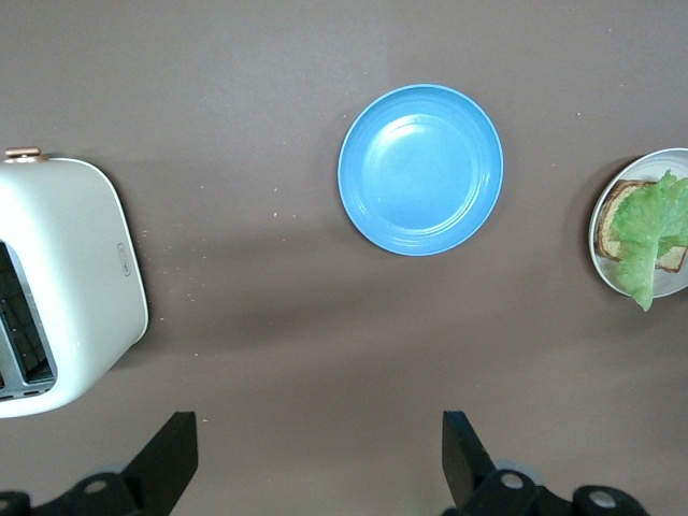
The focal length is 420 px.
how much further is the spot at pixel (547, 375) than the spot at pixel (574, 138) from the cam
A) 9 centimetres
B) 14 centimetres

A) 9 centimetres

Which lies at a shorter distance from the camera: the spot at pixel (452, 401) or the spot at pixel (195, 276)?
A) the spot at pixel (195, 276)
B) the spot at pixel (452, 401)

A) the spot at pixel (195, 276)

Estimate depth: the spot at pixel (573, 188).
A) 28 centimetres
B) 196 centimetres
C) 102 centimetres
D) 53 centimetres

D) 53 centimetres

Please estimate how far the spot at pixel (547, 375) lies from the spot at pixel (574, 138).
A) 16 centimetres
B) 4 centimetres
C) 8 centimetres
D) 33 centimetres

D) 33 centimetres

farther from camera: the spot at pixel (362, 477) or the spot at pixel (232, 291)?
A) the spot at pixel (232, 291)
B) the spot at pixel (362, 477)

B) the spot at pixel (362, 477)

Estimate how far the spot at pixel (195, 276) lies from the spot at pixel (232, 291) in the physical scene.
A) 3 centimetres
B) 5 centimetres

B) 5 centimetres

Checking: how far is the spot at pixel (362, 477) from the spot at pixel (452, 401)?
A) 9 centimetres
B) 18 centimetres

B) 18 centimetres

